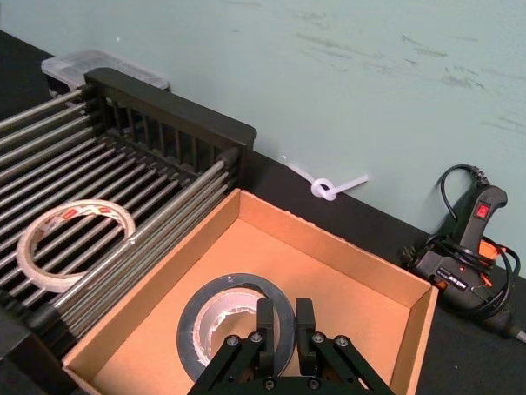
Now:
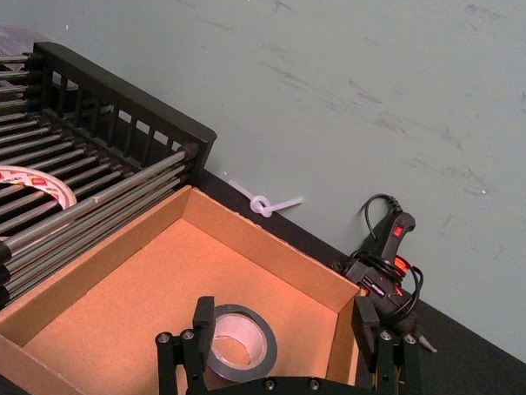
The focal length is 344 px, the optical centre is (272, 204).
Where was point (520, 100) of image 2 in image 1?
out of view
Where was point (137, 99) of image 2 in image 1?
[176, 110]
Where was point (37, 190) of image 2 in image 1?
[106, 217]
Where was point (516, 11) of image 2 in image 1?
out of view
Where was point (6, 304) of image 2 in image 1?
[75, 343]
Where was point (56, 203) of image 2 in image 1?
[121, 227]
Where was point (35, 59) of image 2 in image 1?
[87, 90]
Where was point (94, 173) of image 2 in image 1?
[154, 188]
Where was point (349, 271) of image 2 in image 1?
[421, 263]
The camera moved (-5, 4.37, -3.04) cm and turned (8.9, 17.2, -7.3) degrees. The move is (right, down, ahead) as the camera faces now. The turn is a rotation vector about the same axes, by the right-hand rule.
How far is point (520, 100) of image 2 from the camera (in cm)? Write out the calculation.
In image 1: out of view, so can't triangulate
Depth by eye: about 30.9 cm
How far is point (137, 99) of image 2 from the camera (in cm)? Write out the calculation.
In image 1: (176, 110)
Lens distortion: small
With the camera's turn undone = (176, 110) rotated by (-8.9, -17.2, 7.3) degrees = (68, 138)
Disparity in x = 68 - 137 = -69 px
Pixels from centre = 68 - 272 = -204 px
Depth = (focal length * move right - pixels from centre * move ahead) / disparity = (344 * (-5) - (-204) * (-3.04)) / (-69) = (-1720 - 620.16) / (-69) = -2340.16 / (-69) = 33.9 cm
